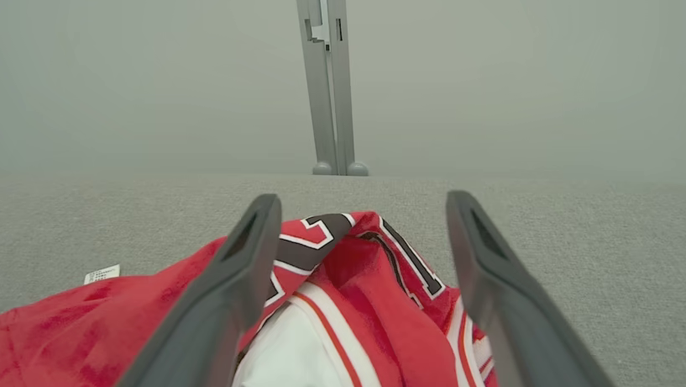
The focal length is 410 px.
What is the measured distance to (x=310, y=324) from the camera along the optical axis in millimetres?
218

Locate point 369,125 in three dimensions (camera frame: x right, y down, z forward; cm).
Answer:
(5.1, -12.2, 74.6)

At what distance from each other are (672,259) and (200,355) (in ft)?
1.225

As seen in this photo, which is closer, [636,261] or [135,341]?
[135,341]

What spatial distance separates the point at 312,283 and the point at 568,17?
0.588m

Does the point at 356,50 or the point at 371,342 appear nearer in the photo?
the point at 371,342

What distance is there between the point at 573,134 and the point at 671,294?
0.456m

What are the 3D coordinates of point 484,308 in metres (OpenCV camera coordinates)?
(0.028, 0.023, 0.083)

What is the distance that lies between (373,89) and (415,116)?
87mm

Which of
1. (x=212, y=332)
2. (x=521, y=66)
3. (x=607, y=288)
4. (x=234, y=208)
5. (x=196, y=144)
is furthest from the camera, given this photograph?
(x=196, y=144)

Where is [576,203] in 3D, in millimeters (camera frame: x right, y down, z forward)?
(226, 9, 397)

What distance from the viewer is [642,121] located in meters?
0.646

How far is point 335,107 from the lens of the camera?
741 mm

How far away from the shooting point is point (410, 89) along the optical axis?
69.6cm

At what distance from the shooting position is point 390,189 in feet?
1.442

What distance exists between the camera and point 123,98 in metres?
0.815

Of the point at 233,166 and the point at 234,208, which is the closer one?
the point at 234,208

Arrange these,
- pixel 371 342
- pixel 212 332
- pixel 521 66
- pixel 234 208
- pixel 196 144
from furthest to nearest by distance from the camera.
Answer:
1. pixel 196 144
2. pixel 521 66
3. pixel 234 208
4. pixel 371 342
5. pixel 212 332

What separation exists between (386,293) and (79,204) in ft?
1.267

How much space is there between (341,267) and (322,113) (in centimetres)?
54.0

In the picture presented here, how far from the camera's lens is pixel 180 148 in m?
0.847

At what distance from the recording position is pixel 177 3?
2.290 feet

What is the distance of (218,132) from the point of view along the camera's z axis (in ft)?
2.659
